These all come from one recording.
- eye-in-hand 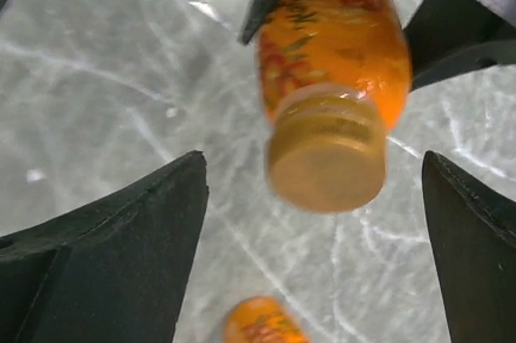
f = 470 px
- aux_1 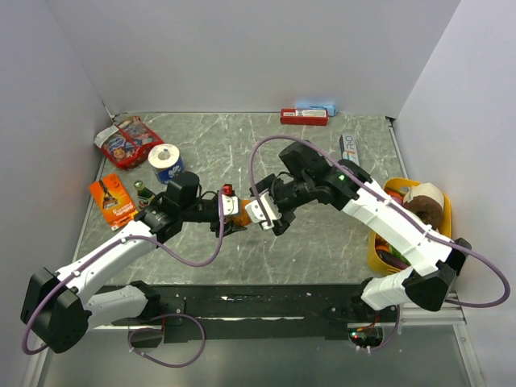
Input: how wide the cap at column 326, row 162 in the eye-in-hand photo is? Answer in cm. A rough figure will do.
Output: 4 centimetres
